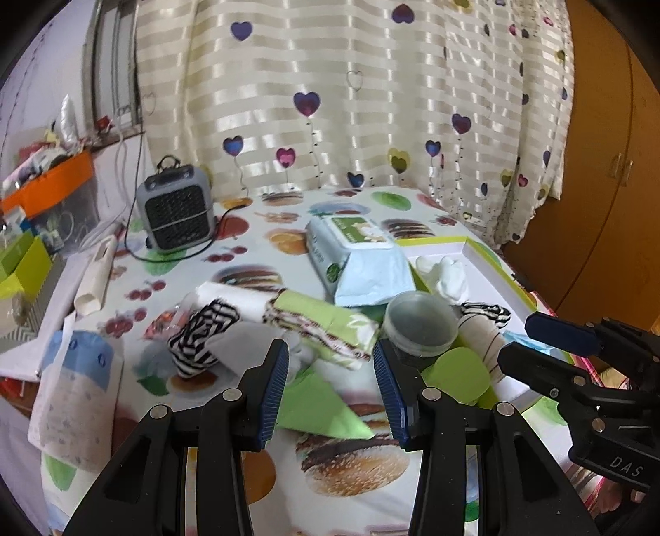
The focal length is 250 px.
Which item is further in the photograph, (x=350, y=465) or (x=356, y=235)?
(x=356, y=235)

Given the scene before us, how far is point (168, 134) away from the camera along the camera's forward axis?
38.6 cm

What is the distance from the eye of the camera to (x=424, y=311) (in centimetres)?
22.2

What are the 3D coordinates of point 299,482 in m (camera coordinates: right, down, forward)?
(-0.024, 0.161, 0.154)

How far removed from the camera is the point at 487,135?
0.601 m

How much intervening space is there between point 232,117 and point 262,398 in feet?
1.820

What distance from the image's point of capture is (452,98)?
20.58 inches

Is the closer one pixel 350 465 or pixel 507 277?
pixel 350 465

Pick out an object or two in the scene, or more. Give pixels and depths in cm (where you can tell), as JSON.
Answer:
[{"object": "small grey heater", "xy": [175, 208], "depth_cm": 31.8}, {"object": "round plastic tub", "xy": [420, 324], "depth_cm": 21.1}, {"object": "rolled green-and-white cloth", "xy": [317, 319], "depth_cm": 24.0}, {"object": "green cloth", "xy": [317, 405], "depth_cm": 19.3}, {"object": "paper packet", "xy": [74, 391]}]

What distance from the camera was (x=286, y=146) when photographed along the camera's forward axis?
524 millimetres

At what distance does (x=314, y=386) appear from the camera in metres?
0.206

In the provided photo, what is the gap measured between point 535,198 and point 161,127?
1164 millimetres

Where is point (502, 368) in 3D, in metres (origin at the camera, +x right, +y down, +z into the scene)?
(0.092, 0.047, 0.106)

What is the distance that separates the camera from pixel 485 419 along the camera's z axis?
0.065 m

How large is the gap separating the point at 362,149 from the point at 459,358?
1.839 ft

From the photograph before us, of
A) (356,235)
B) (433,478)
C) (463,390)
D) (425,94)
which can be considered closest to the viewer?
(433,478)

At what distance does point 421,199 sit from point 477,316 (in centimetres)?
41.8

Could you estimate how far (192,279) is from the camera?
324 millimetres
